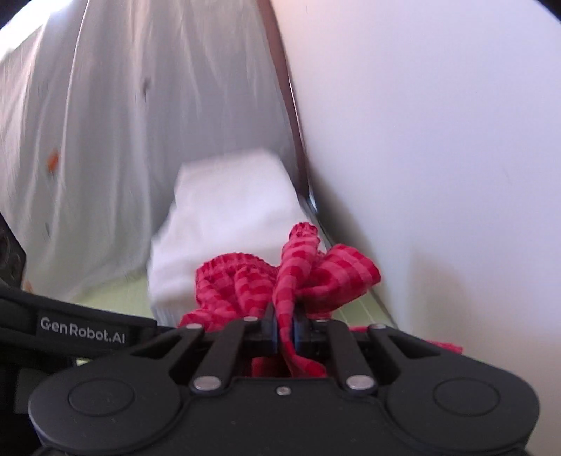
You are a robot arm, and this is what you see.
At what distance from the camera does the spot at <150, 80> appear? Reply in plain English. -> The camera is 392 millimetres from the spot at <150, 80>.
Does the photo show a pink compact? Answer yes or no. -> no
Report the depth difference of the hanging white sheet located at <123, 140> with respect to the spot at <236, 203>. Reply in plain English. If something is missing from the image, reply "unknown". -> It's 74 millimetres farther away.
